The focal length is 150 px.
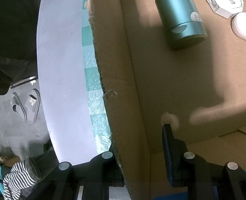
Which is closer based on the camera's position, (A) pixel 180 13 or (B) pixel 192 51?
(A) pixel 180 13

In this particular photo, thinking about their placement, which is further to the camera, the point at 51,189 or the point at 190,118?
the point at 190,118

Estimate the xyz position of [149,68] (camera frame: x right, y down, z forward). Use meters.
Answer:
(0.031, -0.036, 0.162)

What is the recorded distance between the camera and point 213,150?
0.122 m

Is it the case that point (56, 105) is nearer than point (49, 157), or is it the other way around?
point (56, 105)

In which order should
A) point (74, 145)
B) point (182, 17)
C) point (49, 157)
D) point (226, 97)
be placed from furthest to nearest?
point (49, 157) → point (74, 145) → point (226, 97) → point (182, 17)

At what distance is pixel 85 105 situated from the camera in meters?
0.179

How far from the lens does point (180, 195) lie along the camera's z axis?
3.03 inches

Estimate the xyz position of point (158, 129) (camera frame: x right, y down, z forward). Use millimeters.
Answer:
(40, 35, 165)

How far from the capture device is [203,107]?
0.153 meters

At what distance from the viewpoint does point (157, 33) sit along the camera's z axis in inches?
6.18

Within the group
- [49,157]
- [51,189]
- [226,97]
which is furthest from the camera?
[49,157]

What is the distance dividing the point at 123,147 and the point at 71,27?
0.180 meters

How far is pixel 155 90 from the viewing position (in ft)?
0.533

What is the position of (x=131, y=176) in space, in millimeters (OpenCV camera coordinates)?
(3, 42, 72)

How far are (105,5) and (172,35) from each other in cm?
7.5

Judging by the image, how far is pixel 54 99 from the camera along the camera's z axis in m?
0.189

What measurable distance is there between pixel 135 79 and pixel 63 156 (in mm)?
154

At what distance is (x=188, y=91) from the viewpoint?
15.5cm

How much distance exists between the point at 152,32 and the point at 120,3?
0.200ft

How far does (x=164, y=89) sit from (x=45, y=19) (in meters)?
0.215

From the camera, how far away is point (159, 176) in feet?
0.364

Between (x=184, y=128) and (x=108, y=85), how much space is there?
12.9 centimetres
